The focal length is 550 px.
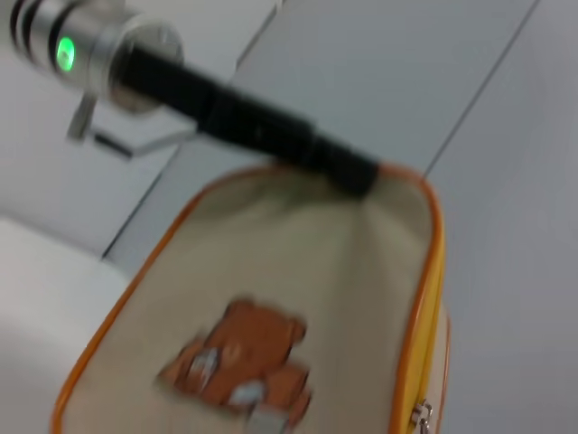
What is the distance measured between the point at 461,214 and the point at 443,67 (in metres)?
0.209

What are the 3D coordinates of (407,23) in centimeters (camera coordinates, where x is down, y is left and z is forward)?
(-27.4, -15.8, 77.3)

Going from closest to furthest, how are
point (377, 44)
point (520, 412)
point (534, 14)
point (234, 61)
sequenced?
point (520, 412) < point (534, 14) < point (377, 44) < point (234, 61)

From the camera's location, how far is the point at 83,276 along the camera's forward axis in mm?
715

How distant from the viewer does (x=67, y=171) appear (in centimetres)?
82.1

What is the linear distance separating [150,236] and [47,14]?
2.051 feet

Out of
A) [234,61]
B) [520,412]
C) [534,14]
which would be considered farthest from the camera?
[234,61]

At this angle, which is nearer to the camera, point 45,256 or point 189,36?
point 45,256

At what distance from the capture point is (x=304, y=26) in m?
0.881

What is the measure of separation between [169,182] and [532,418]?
63.4 centimetres

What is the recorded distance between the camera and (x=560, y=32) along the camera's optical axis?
0.652 m

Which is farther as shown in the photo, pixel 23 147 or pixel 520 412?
pixel 23 147

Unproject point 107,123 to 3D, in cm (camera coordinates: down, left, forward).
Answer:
(-14.4, 28.5, 83.4)

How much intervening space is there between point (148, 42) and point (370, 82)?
1.762ft

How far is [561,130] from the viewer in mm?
612

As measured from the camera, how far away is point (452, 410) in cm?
56.5

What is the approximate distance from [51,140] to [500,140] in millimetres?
606

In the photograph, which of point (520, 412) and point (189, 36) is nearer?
point (520, 412)

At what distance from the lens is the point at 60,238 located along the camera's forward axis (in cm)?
85.2

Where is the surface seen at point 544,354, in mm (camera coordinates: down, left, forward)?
(135, -246, 546)

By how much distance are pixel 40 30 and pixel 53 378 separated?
0.744ft

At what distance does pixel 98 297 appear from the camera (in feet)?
2.155

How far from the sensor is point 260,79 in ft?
2.928
